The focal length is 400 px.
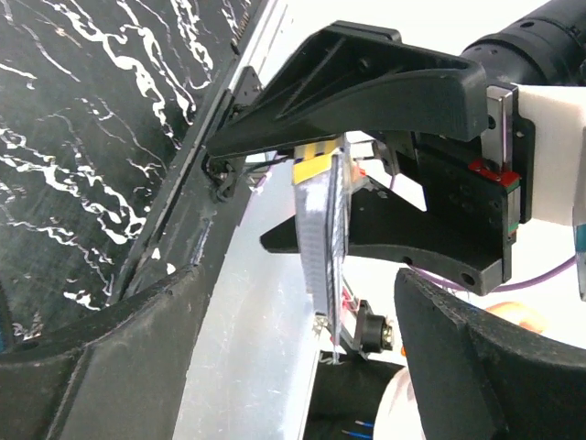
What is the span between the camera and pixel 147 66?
0.41 metres

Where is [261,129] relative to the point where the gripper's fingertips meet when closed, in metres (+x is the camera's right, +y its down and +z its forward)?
(-0.015, -0.058, 0.024)

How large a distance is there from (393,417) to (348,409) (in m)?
0.13

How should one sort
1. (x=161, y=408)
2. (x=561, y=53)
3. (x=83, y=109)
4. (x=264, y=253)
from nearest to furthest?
(x=161, y=408)
(x=561, y=53)
(x=83, y=109)
(x=264, y=253)

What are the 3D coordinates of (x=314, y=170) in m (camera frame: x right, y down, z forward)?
(0.008, -0.018, 0.146)

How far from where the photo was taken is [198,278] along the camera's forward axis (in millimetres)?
144

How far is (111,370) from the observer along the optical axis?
3.11 inches

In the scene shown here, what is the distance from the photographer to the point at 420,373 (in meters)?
0.12

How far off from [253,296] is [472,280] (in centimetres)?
47.6

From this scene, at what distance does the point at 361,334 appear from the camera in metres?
1.09

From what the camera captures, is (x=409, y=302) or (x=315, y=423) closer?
(x=409, y=302)

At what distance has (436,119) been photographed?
0.421 feet

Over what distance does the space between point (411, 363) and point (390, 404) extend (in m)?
0.95

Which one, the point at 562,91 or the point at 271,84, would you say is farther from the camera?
the point at 271,84

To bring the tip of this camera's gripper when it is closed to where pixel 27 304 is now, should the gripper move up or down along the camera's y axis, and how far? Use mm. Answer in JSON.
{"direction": "down", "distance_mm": 46}

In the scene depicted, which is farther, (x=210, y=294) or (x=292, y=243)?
(x=210, y=294)

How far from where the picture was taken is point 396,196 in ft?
0.71

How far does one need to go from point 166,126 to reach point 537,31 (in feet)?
1.19

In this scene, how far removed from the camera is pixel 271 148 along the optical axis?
6.85 inches

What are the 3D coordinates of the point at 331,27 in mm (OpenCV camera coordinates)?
(18, -87, 179)

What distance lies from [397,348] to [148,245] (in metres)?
0.90

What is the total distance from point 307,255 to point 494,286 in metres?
0.09

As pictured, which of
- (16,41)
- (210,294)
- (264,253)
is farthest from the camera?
(264,253)

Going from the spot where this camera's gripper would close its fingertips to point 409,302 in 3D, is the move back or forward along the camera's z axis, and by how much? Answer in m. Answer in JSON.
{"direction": "back", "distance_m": 0.023}

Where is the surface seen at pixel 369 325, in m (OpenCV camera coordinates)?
(0.216, 0.298, 1.106)

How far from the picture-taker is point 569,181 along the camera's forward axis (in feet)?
0.44

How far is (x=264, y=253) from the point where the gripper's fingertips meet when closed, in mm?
507
